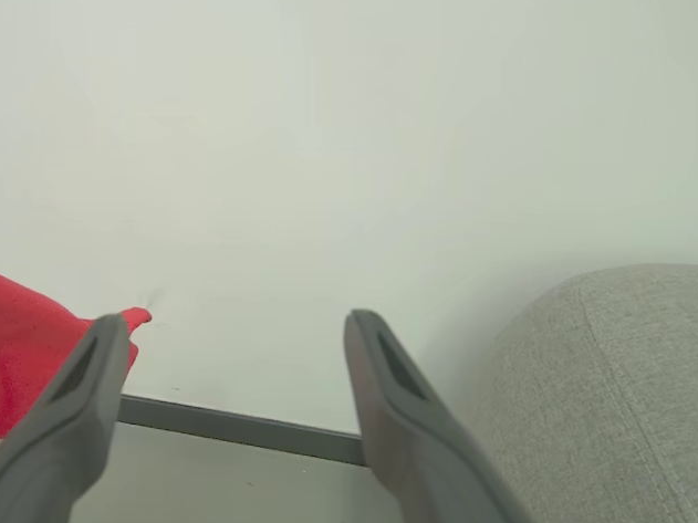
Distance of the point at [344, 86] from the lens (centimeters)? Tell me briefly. The range from the camera to the point at [344, 86] is 39.0 centimeters.
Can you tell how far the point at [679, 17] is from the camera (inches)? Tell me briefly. The camera is separated from the point at [679, 17] by 14.5 inches.
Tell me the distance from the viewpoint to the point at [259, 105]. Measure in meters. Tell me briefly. In this image, the depth of the point at [259, 105] is roughly 0.396 meters.
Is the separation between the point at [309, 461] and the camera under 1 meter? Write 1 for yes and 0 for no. 1
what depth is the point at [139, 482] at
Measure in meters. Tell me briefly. The point at [139, 482] lies at roughly 0.537 meters from the camera.
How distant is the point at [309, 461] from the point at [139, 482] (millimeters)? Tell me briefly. The 3D distance between the point at [139, 482] and the point at [309, 461] comes to 192 millimeters.
